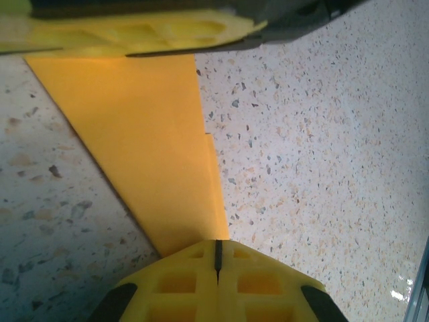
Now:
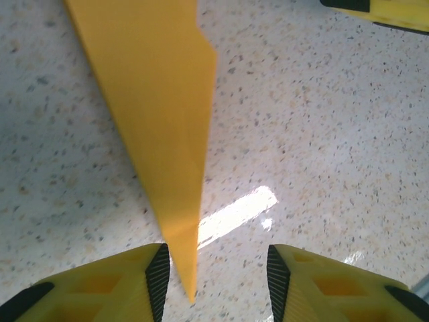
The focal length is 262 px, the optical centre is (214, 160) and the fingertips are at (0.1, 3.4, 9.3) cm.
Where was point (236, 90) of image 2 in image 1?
[243, 130]
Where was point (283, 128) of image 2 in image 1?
[294, 171]
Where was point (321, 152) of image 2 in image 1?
[328, 193]
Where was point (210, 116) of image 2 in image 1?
[219, 171]
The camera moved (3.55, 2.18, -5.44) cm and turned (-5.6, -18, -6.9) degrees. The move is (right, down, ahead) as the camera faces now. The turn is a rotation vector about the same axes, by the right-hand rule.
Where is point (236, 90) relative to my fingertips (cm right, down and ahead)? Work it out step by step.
In image 1: (243, 130)
Lens distortion: small
With the camera's turn undone = (243, 130) rotated by (5.6, 18, 6.9) degrees = (339, 109)
Shift in x = 339 − 236 = 103 px
Pixels from centre = 339 − 214 = 125 px
Depth = (focal length × move right − pixels from centre × move ahead) / shift = (262 × 3.55 − 125 × (-5.44)) / 103 = (930.1 − (-680)) / 103 = 1610.1 / 103 = 15.6 cm
Right of the camera = (x − centre x) × depth / focal length = (236 − 214) × 15.6 / 262 = 1.3 cm
Down from the camera = (y − centre y) × depth / focal length = (90 − 160) × 15.6 / 262 = -4.2 cm
Offset = (right, down, depth) − fingertips = (1.3, -4.2, 15.6) − (0.1, 3.4, 9.3) = (1.2, -7.6, 6.3) cm
Between the fingers? no
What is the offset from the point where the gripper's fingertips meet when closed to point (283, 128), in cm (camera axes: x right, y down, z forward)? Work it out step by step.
In image 1: (294, 171)
Lens distortion: small
With the camera's turn undone = (294, 171) rotated by (5.6, 18, 6.9) degrees = (396, 162)
Shift in x = 396 − 283 = 113 px
Pixels from centre = 396 − 214 = 182 px
Depth = (focal length × move right − pixels from centre × move ahead) / shift = (262 × 3.55 − 182 × (-5.44)) / 113 = (930.1 − (-990.08)) / 113 = 1920.18 / 113 = 17.0 cm
Right of the camera = (x − centre x) × depth / focal length = (283 − 214) × 17.0 / 262 = 4.5 cm
Down from the camera = (y − centre y) × depth / focal length = (128 − 160) × 17.0 / 262 = -2.1 cm
Offset = (right, down, depth) − fingertips = (4.5, -2.1, 17.0) − (0.1, 3.4, 9.3) = (4.4, -5.5, 7.7) cm
Between the fingers? no
